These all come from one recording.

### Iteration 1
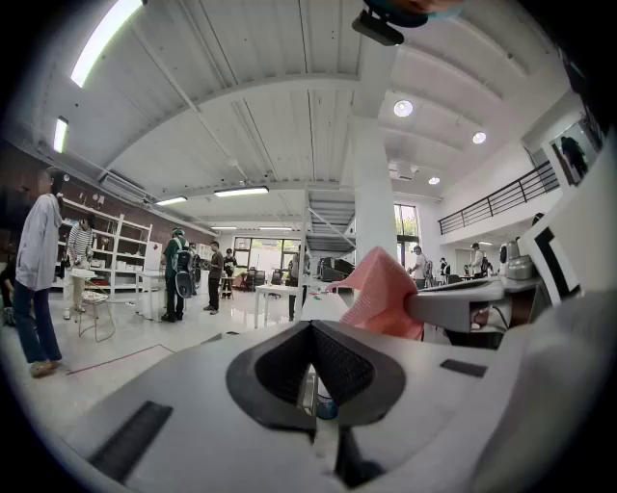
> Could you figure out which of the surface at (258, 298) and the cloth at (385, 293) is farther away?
the surface at (258, 298)
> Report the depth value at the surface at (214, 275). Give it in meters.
about 2.82 metres
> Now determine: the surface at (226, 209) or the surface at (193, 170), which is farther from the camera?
the surface at (226, 209)

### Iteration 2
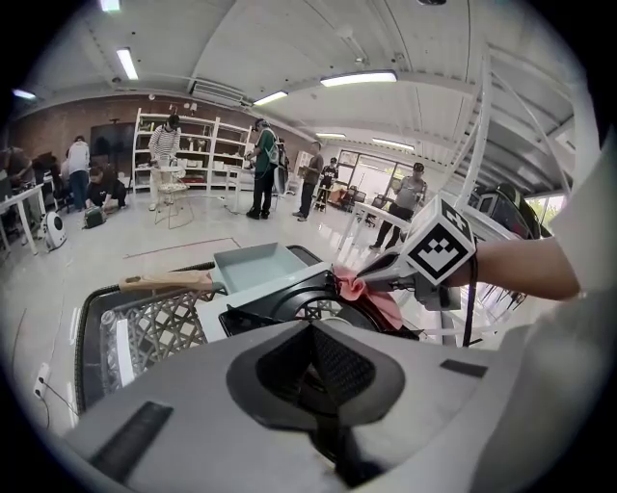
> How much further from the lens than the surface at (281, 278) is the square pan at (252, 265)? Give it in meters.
about 0.12 metres

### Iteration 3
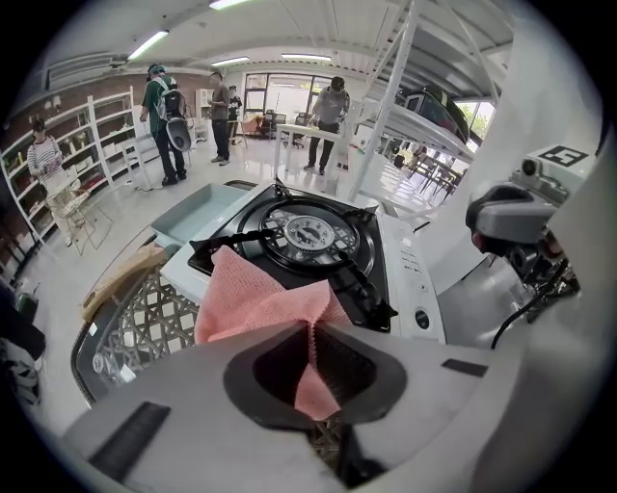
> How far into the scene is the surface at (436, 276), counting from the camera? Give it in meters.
about 0.58 metres
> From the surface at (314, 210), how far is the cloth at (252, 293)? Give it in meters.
about 0.16 metres
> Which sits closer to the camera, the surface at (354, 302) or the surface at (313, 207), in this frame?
the surface at (354, 302)
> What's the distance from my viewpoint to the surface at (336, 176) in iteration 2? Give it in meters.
about 3.70 metres

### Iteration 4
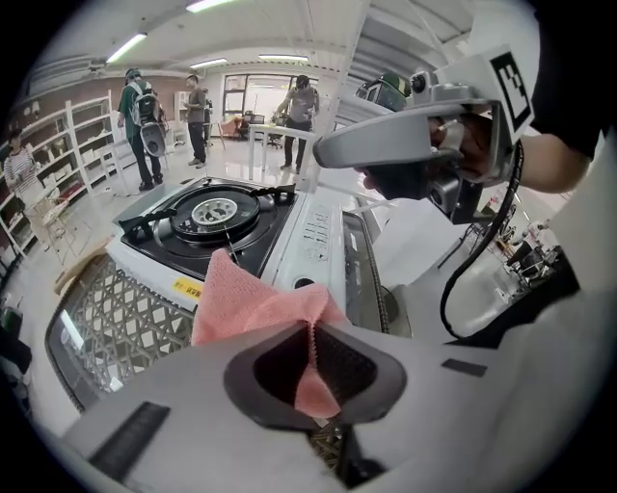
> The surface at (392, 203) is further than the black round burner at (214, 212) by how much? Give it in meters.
about 0.50 metres
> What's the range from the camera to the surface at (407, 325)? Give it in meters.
about 0.59 metres
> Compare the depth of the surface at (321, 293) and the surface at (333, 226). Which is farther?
the surface at (333, 226)
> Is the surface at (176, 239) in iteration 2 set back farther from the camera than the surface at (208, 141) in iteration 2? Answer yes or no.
no

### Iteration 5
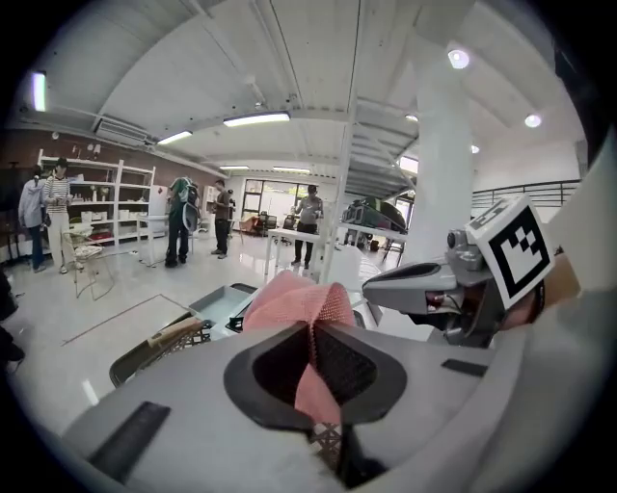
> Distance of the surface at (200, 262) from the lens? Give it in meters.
about 2.27 metres
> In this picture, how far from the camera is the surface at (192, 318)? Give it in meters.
about 0.33 metres
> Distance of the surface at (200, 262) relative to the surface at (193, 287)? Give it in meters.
about 0.91 metres
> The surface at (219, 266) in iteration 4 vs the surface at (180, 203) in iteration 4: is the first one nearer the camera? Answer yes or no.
yes
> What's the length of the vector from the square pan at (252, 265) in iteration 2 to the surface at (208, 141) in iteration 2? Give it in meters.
about 4.49 metres
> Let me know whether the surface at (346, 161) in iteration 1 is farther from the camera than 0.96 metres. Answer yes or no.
yes
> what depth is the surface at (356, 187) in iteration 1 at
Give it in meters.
about 1.17 metres
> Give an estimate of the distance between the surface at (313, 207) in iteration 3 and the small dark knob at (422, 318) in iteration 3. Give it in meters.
about 0.22 metres
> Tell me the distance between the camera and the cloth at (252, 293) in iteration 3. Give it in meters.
about 0.12 metres
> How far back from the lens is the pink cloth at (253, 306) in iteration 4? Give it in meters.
about 0.11 metres
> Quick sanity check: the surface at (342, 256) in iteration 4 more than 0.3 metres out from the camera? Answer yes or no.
no
